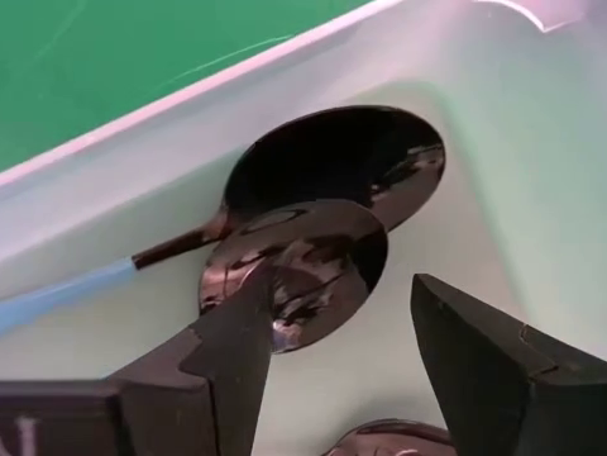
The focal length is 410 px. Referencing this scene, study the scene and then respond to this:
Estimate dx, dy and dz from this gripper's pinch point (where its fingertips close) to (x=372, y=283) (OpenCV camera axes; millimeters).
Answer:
(7, -2, 12)

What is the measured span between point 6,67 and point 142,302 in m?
0.081

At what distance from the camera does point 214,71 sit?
5.08 inches

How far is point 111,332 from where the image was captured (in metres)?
0.133

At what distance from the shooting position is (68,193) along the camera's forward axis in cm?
12.8

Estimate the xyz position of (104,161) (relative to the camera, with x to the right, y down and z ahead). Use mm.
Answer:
(-61, -20, 128)

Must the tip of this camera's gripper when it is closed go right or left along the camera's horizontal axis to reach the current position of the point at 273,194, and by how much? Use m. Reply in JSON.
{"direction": "left", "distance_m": 0.021}

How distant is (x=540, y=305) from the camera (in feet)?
0.471

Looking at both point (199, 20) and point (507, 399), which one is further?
point (199, 20)

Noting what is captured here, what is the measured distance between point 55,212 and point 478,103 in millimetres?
139

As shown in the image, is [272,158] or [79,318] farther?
[79,318]

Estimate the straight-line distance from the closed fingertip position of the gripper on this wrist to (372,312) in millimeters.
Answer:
33

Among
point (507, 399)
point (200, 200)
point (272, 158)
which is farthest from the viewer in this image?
point (200, 200)

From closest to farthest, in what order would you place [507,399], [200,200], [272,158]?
[507,399]
[272,158]
[200,200]

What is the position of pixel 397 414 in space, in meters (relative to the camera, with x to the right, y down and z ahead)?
(0.033, 0.066, 0.145)

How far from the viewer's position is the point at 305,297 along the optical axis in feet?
0.389

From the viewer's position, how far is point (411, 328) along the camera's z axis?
5.53 inches

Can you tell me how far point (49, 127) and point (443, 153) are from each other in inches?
4.60

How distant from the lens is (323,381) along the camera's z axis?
14.1cm

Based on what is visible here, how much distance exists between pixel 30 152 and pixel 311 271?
94mm

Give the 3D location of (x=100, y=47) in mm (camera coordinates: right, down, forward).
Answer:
(-62, -55, 126)

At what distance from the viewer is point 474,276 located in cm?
14.0

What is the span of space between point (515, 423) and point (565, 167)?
3.98 inches

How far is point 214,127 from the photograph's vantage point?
0.427ft

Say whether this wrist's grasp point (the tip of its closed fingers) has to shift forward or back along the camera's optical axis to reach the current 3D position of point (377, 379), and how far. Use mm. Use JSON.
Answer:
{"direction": "forward", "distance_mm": 33}

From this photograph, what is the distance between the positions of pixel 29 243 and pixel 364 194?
103mm
